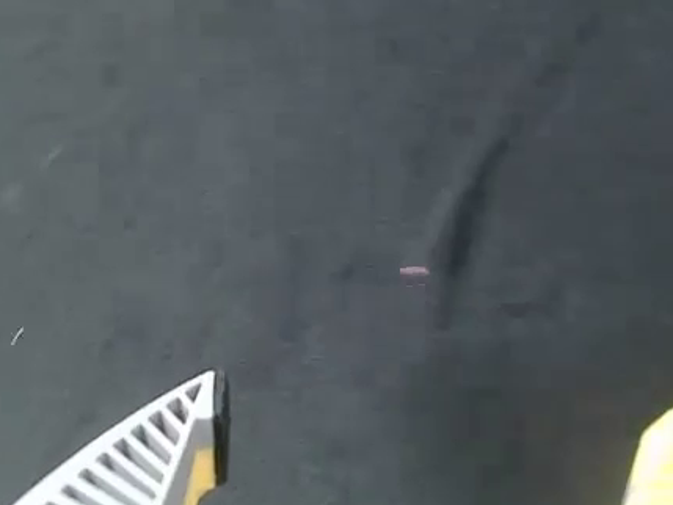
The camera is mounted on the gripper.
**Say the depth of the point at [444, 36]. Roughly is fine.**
8 in

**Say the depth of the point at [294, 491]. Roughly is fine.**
7 in

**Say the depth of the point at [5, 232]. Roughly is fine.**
9 in

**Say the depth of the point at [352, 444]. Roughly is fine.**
7 in

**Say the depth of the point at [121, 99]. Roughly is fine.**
9 in

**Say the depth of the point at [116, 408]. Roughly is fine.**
8 in

